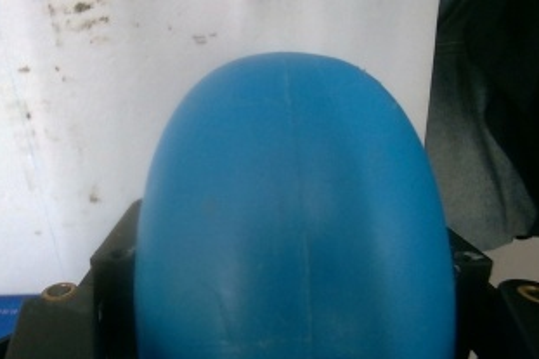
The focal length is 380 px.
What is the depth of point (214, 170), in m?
0.069
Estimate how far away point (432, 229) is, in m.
0.068
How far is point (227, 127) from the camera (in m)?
0.072
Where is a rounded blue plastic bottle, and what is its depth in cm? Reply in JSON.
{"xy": [295, 266], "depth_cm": 6.4}
